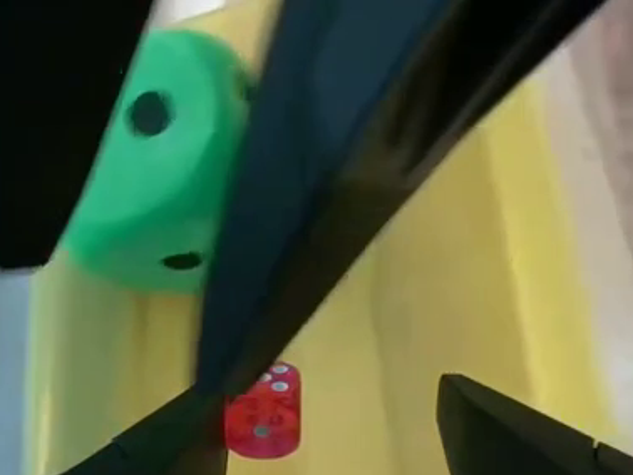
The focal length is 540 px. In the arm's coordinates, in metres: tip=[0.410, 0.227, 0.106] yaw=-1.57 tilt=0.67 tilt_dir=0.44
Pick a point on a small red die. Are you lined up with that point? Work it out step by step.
Small red die: pixel (262, 413)
Going straight down, the gripper lands at: (338, 393)
Gap right in the picture ≈ -0.012 m
Gap up in the picture ≈ -0.004 m
Picture right, in the arm's axes = (cos(yaw), sin(yaw)) = (cos(-1.57), sin(-1.57)) = (0.001, -1.000)
Picture up, in the arm's axes = (-sin(yaw), cos(yaw)) = (1.000, 0.001)
Move = gap right × picture right + gap up × picture up = -0.012 × (0.001, -1.000) + (-0.004) × (1.000, 0.001) = (-0.004, 0.012) m
Goal = tip + move = (0.410, 0.227) + (-0.004, 0.012) = (0.406, 0.239) m
Length of the move = √((-0.004)² + 0.012²) = 0.013 m
Lined up (within 0.02 m)? 0.013 < 0.02, so yes
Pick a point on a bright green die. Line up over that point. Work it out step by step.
Bright green die: pixel (139, 236)
Going straight down, the gripper lands at: (338, 393)
Gap right in the picture ≈ -0.082 m
Gap up in the picture ≈ 0.060 m
Picture right, in the arm's axes = (cos(yaw), sin(yaw)) = (cos(-1.57), sin(-1.57)) = (0.001, -1.000)
Picture up, in the arm's axes = (-sin(yaw), cos(yaw)) = (1.000, 0.001)
Move = gap right × picture right + gap up × picture up = -0.082 × (0.001, -1.000) + 0.060 × (1.000, 0.001) = (0.060, 0.082) m
Goal = tip + move = (0.410, 0.227) + (0.060, 0.082) = (0.470, 0.309) m
Length of the move = √(0.060² + 0.082²) = 0.102 m
Lined up before the move (within 0.02 m)? 0.102 ≥ 0.02, so no
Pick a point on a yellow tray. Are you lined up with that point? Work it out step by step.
Yellow tray: pixel (456, 300)
Going straight down, the gripper lands at: (338, 393)
Gap right in the picture ≈ 0.021 m
Gap up in the picture ≈ 0.046 m
Picture right, in the arm's axes = (cos(yaw), sin(yaw)) = (cos(-1.57), sin(-1.57)) = (0.001, -1.000)
Picture up, in the arm's axes = (-sin(yaw), cos(yaw)) = (1.000, 0.001)
Move = gap right × picture right + gap up × picture up = 0.021 × (0.001, -1.000) + 0.046 × (1.000, 0.001) = (0.046, -0.021) m
Goal = tip + move = (0.410, 0.227) + (0.046, -0.021) = (0.456, 0.206) m
Length of the move = √(0.046² + (-0.021)²) = 0.051 m
Lined up (within 0.02 m)? 0.051 ≥ 0.02, so no
